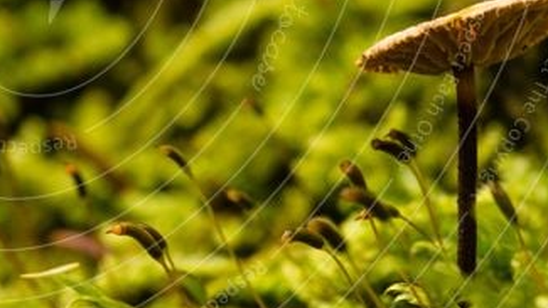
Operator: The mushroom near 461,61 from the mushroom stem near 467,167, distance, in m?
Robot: Looks like 0.012m.
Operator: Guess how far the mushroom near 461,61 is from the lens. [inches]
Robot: Estimated at 6.6in.
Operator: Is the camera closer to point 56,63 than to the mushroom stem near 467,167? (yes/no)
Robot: no
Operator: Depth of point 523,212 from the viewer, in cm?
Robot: Estimated at 18.9cm.
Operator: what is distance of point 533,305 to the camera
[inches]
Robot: I'd estimate 7.0in.
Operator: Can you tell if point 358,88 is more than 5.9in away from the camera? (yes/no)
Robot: yes
